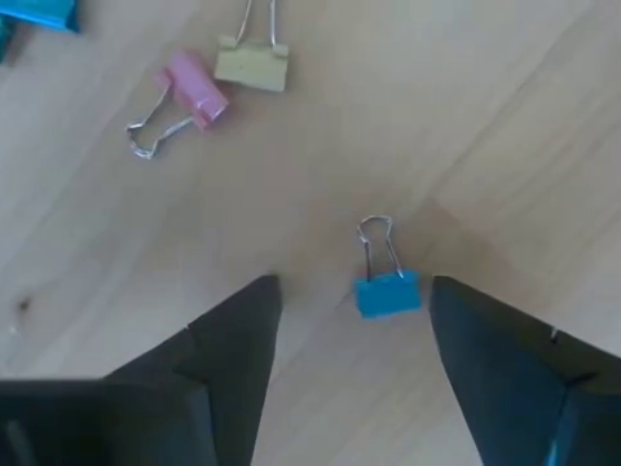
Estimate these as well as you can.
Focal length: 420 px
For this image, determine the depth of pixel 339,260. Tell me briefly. Relative to the camera, pixel 339,260 sits at a depth of 3.6 inches.
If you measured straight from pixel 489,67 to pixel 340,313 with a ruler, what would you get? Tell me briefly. The straight-line distance between pixel 489,67 and pixel 340,313 is 2.4 inches.
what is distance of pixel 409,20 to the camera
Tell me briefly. The distance between the lens and pixel 409,20 is 3.2 inches.
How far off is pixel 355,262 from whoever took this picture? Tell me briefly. Pixel 355,262 sits 3.6 inches from the camera.
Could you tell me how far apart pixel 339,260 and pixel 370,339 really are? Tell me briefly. The straight-line distance between pixel 339,260 and pixel 370,339 is 0.8 inches.
